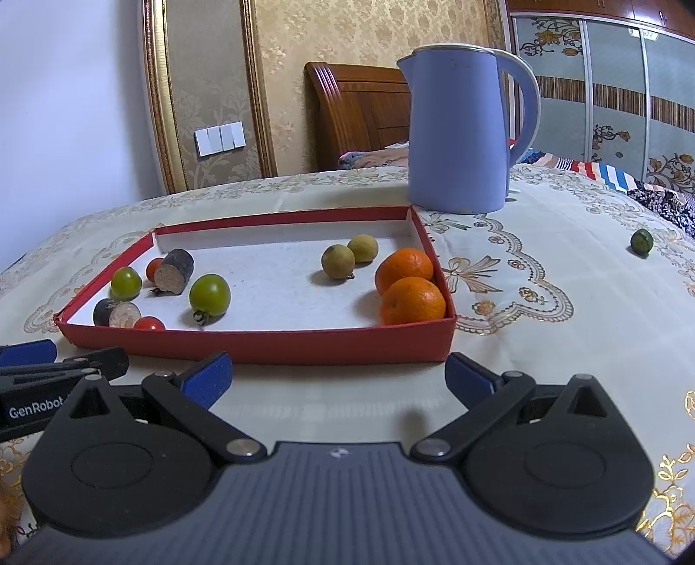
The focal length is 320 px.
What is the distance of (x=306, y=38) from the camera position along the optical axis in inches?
42.12

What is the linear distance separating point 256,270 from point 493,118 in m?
0.35

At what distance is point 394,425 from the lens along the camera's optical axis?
0.503ft

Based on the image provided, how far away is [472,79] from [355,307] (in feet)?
1.07

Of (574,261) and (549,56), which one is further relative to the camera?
(549,56)

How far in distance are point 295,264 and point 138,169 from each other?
0.92 meters

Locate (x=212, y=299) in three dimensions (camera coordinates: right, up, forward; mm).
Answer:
(-97, -17, 234)

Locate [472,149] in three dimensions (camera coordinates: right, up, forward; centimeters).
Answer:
(17.2, 16.4, 37.0)

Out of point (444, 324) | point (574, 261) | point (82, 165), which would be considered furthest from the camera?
point (82, 165)

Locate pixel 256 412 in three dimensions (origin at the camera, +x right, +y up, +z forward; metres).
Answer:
(-0.046, -0.076, 0.167)

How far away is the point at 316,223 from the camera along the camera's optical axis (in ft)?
1.13

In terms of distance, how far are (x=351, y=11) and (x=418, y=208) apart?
4.430 ft

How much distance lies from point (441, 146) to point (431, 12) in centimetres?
188.7

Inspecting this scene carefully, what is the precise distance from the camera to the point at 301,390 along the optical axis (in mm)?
179

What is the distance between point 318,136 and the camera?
49.22 inches

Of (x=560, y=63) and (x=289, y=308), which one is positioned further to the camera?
(x=560, y=63)

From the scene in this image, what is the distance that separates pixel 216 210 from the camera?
1.683 ft

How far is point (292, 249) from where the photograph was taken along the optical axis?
337 mm

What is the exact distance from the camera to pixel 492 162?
380 mm

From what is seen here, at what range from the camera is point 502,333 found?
0.20 m

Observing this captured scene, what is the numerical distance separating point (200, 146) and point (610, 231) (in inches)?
42.55

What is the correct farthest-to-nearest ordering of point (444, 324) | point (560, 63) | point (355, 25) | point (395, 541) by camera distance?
point (560, 63) → point (355, 25) → point (444, 324) → point (395, 541)
